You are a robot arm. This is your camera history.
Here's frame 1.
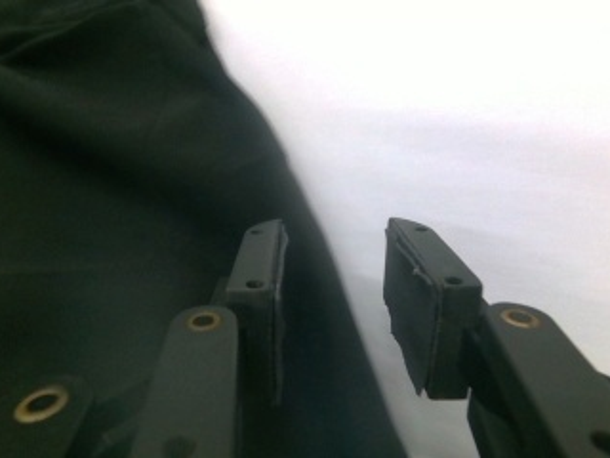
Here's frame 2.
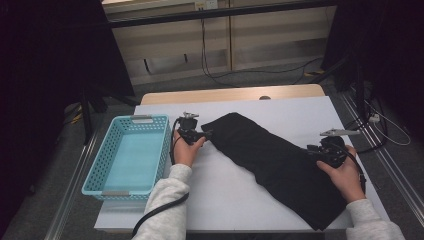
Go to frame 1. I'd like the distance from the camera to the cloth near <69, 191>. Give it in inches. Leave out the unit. 7.2
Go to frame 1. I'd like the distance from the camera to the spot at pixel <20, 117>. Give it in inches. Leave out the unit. 7.4
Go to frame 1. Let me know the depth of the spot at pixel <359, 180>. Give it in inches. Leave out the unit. 6.6
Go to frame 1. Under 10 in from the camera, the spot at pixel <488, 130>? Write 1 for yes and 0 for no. 1
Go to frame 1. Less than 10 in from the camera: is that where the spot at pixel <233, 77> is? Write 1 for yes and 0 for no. 1
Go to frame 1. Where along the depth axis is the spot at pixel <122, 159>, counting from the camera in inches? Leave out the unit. 7.1
